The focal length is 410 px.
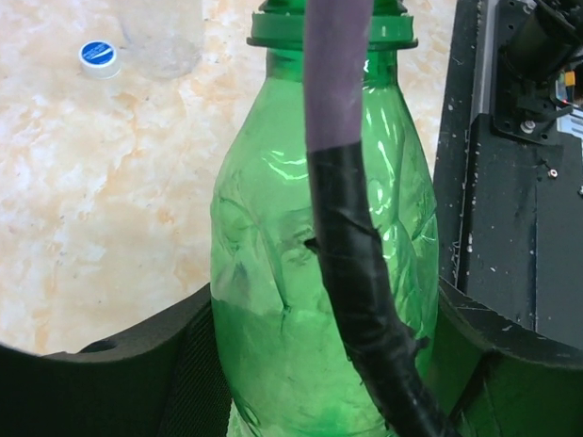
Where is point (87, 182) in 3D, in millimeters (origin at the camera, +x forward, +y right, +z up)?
(326, -156, 28)

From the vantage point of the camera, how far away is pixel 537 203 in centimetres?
36.0

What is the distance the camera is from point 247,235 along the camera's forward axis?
0.291ft

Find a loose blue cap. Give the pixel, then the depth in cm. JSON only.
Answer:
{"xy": [98, 56], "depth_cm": 35.3}

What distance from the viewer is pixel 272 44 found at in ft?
0.28

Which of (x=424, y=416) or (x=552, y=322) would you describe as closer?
(x=424, y=416)

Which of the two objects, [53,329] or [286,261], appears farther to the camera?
[53,329]

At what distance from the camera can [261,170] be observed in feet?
0.28

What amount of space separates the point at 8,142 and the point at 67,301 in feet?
0.45

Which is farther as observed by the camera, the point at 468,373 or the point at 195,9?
the point at 195,9

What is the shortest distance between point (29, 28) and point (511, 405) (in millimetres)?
453

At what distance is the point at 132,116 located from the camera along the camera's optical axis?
13.87 inches

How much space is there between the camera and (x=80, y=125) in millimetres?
344

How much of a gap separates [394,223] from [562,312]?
1.066 ft

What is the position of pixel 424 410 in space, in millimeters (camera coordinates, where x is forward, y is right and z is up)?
(67, 22, -32)

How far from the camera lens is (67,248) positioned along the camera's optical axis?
1.004ft

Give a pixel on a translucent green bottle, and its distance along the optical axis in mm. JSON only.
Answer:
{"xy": [270, 274], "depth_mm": 87}

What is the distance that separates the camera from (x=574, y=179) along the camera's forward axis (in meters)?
0.38

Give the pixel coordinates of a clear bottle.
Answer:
[162, 34]

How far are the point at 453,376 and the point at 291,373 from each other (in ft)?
0.13
